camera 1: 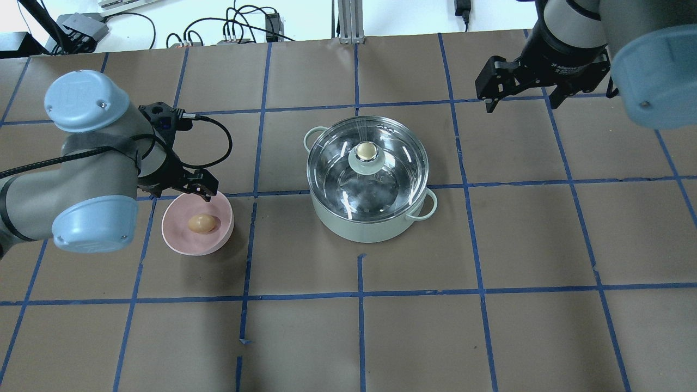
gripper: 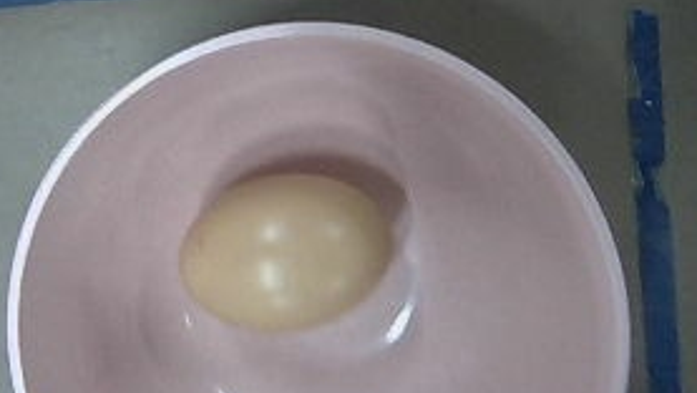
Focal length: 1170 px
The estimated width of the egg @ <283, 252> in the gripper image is 5.8 centimetres.
